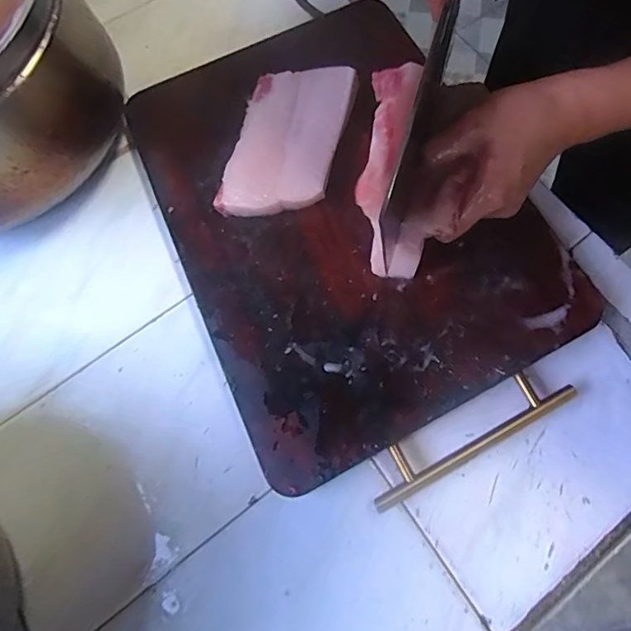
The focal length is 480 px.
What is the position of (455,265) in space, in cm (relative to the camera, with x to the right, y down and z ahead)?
(10.3, -3.7, 33.7)

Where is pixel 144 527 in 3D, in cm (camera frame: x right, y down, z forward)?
(-10.6, 13.2, 35.5)

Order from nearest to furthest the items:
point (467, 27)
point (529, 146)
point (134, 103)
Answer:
1. point (529, 146)
2. point (134, 103)
3. point (467, 27)

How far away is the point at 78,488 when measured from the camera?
367 millimetres

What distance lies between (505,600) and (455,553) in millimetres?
37

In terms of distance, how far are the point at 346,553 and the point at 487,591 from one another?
0.089m

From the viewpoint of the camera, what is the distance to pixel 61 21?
0.326 metres

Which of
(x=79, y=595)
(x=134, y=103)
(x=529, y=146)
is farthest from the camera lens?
(x=134, y=103)

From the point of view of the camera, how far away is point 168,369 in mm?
379

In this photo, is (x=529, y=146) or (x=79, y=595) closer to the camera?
(x=529, y=146)

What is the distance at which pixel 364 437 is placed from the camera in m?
0.323

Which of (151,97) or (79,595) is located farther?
(151,97)

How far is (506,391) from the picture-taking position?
328mm

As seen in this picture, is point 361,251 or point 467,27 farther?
point 467,27

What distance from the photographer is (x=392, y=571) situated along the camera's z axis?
0.328 metres

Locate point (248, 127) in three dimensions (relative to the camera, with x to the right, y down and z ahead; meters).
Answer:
(-0.051, -0.150, 0.371)

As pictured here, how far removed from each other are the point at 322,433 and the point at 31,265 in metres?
0.271

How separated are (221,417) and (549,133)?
11.43 inches

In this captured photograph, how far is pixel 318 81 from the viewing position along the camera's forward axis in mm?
370

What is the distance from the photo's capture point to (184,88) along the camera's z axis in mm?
411

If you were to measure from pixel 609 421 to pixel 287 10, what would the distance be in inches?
17.98

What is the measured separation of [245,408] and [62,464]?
13.3cm

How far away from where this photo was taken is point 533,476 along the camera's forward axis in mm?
322
